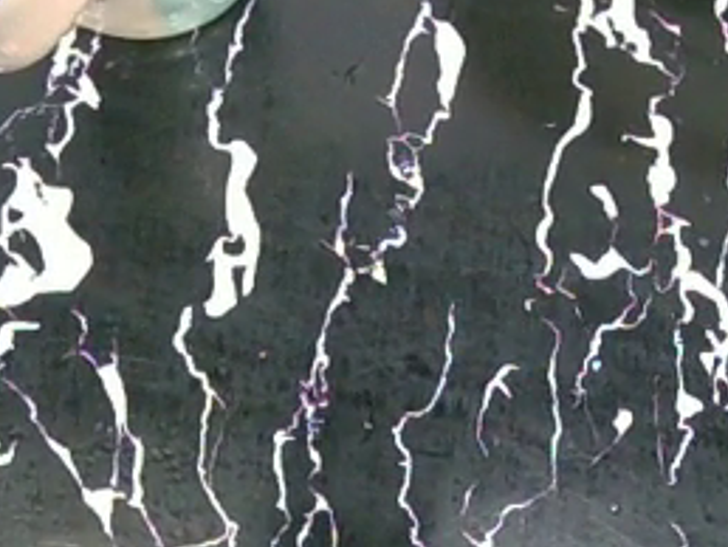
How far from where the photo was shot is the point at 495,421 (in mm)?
315

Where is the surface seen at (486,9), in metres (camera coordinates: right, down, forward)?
(0.039, -0.080, 0.350)

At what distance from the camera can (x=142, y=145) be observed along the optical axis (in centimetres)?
33.1

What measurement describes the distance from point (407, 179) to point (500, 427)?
0.079 meters

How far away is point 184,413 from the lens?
0.311m

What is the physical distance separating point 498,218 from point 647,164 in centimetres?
5.1

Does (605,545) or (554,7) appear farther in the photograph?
(554,7)

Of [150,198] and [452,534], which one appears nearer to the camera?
[452,534]

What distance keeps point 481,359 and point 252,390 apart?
0.066 m

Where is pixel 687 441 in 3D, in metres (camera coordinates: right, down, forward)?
(0.096, 0.049, 0.317)

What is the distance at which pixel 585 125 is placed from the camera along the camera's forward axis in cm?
34.2

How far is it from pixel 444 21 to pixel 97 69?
0.337ft

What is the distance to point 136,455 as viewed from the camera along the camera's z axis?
1.006 feet

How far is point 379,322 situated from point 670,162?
0.342 feet

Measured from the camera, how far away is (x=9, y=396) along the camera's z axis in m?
0.309

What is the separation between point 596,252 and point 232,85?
0.118 meters

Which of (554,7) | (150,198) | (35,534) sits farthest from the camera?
(554,7)

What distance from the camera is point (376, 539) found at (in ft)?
0.996

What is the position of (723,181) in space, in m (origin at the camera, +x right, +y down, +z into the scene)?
(0.112, -0.029, 0.339)

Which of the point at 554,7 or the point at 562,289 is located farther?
the point at 554,7

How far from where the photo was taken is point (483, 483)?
310mm

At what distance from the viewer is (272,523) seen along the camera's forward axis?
303 millimetres

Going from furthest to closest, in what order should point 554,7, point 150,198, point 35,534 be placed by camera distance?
point 554,7
point 150,198
point 35,534
